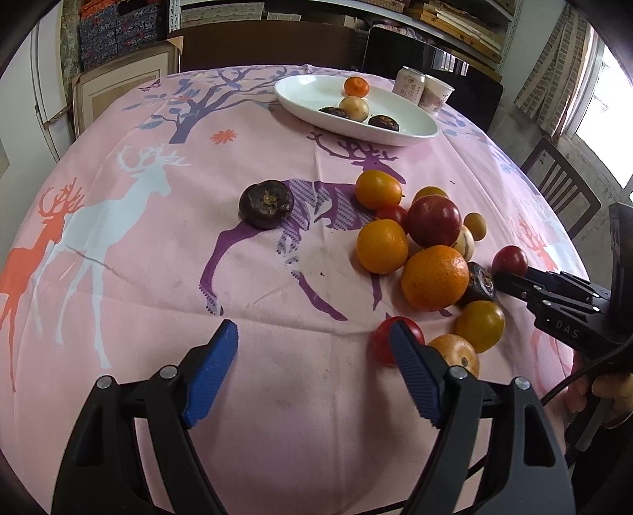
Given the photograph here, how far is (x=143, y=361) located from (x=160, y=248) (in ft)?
0.27

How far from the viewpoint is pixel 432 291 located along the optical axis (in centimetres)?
13.1

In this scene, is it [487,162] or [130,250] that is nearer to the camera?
[130,250]

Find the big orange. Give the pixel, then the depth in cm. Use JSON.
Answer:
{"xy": [434, 277], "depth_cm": 13.0}

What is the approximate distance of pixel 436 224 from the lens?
147 mm

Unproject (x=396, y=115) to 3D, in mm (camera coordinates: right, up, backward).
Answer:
(146, 256, -356)

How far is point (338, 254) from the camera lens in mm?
176

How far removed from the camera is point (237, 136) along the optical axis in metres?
0.25

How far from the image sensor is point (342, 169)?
234mm

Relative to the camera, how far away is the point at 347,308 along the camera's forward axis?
0.15m

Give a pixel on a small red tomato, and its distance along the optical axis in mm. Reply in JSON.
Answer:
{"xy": [382, 345], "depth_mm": 126}

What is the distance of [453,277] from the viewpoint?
128 mm

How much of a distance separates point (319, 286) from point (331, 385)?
0.06 meters

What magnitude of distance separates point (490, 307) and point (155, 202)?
0.893 feet

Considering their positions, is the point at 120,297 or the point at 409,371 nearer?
the point at 409,371

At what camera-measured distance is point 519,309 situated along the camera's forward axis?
16.9 centimetres

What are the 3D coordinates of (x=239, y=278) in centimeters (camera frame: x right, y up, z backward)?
(-4.8, -1.1, -15.2)

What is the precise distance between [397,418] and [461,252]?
5.15 inches
